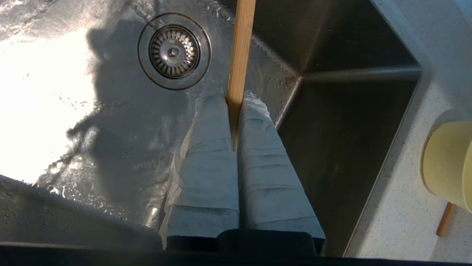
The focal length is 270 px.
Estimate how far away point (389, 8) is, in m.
0.297
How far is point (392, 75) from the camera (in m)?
0.372
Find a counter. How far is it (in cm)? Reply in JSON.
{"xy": [400, 211], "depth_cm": 33.9}
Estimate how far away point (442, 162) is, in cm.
32.5
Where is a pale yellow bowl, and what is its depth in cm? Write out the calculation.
Position in the image: (449, 160)
Edge pixels: (446, 122), (446, 200)
Size in the image = 200 - 122 = 78 px
True size: about 9.8 cm
Distance = focal length * true size / size in the image = 270 * 9.8 / 78 = 33.9 cm
